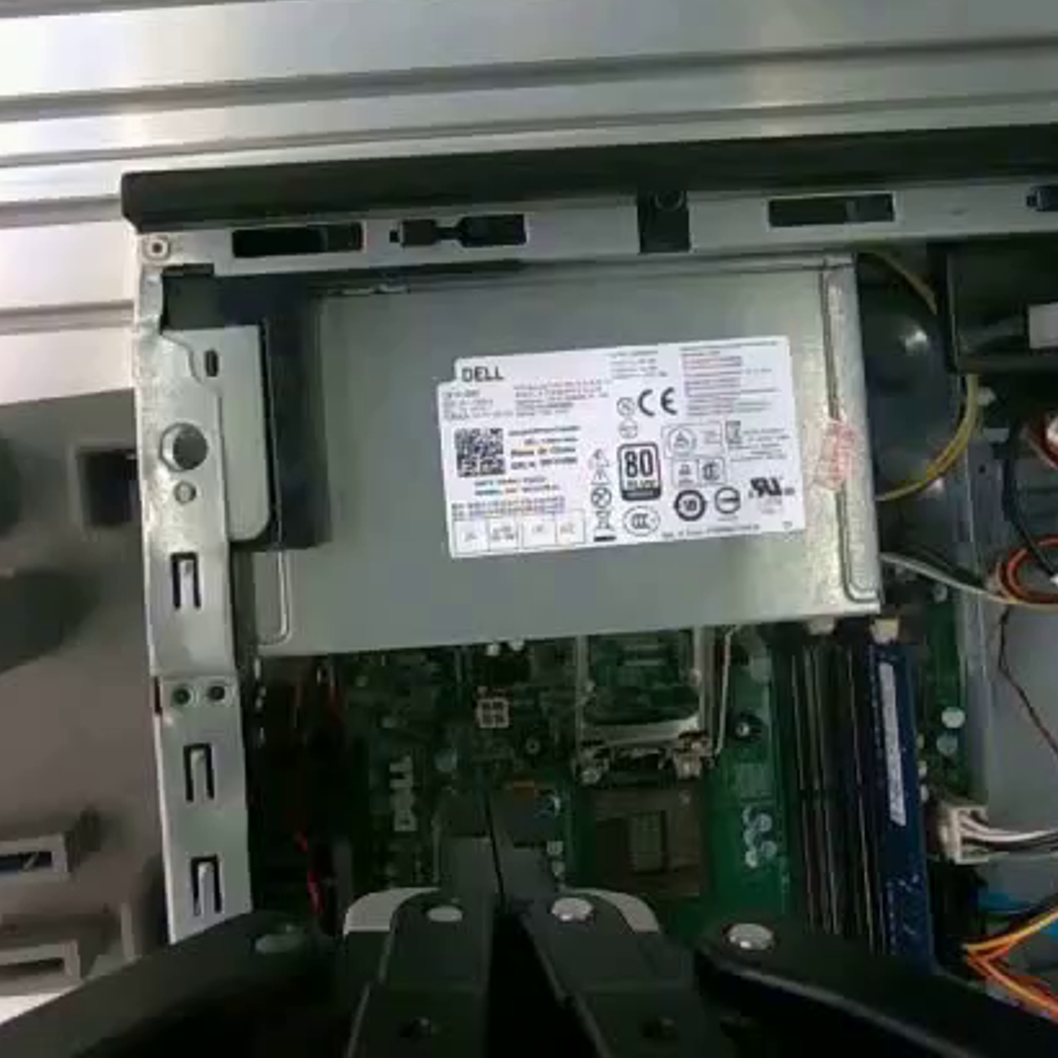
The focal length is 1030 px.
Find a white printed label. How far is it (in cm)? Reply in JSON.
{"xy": [633, 445], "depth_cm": 22.0}
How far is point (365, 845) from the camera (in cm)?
35.3
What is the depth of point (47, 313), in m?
0.378
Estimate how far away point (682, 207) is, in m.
0.213
